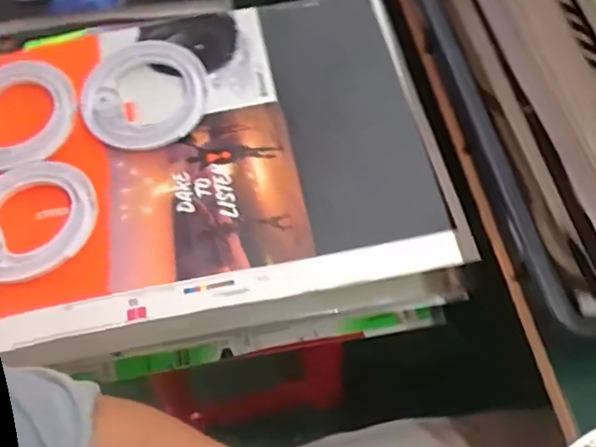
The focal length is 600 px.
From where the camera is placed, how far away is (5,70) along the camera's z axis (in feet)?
2.026

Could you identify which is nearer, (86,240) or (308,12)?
(86,240)

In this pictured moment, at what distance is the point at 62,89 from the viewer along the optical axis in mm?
623

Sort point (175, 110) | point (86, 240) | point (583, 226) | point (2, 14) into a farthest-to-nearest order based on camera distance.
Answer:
1. point (2, 14)
2. point (175, 110)
3. point (86, 240)
4. point (583, 226)

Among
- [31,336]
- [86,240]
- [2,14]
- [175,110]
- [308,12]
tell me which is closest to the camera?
[31,336]

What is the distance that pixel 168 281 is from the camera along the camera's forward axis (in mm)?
534

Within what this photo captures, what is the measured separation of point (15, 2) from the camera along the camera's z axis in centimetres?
124.9

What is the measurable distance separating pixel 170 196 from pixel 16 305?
16.7cm

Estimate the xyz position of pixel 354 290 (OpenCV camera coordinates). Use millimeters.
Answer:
(51, 60, 542)

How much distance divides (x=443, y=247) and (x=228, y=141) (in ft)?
0.807

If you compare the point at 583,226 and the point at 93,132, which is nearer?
the point at 583,226

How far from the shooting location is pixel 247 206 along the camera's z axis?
57.8 cm

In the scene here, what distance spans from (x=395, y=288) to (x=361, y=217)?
0.899 ft

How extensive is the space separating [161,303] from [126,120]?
21.1 centimetres

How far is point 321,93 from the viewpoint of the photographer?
2.451 ft

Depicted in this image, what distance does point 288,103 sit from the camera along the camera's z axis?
775mm

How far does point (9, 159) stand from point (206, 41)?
24.2 cm

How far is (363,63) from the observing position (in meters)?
0.707

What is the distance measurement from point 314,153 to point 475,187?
28.3 centimetres

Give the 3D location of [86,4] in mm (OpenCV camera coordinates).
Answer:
(-433, -448, 1227)

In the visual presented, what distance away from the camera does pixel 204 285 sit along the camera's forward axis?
531 millimetres

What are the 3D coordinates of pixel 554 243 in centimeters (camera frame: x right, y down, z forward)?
(19.9, 1.5, 46.5)

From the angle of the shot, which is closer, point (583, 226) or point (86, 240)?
point (583, 226)
